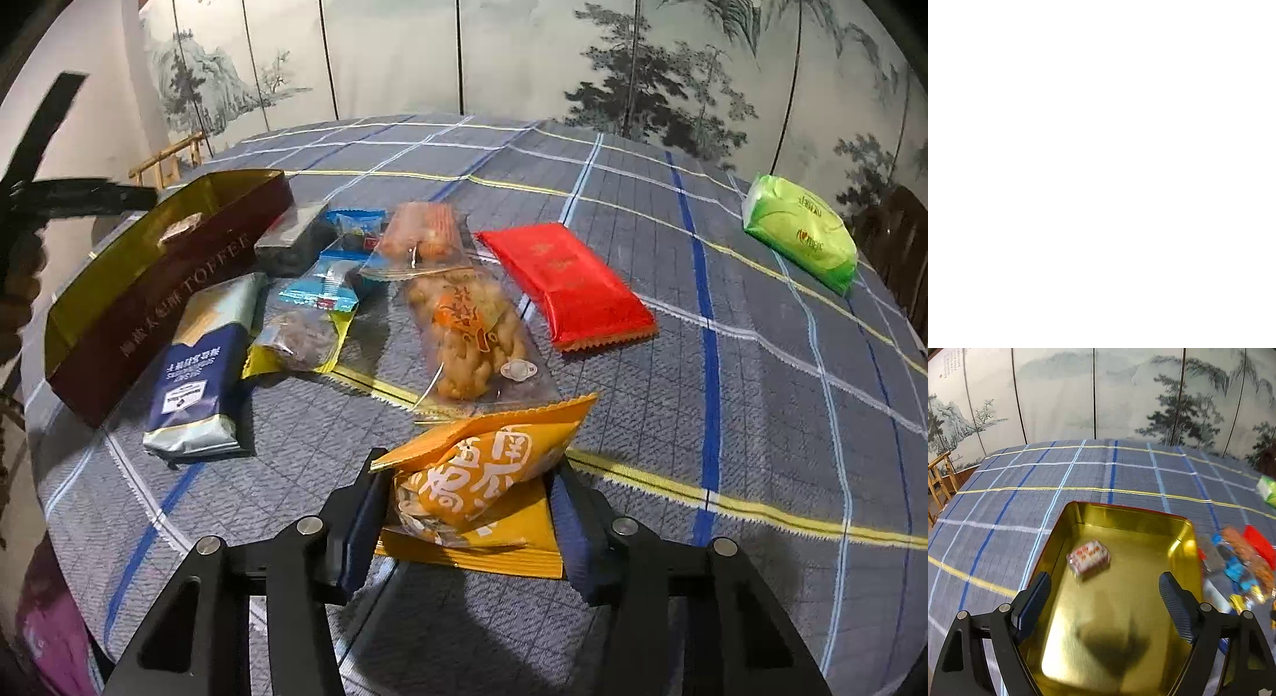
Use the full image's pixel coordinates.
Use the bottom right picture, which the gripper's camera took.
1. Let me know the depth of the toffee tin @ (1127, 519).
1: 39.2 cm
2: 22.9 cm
2
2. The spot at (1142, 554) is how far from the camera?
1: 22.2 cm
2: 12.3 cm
1
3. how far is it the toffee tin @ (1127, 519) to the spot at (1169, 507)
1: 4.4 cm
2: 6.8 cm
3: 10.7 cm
3
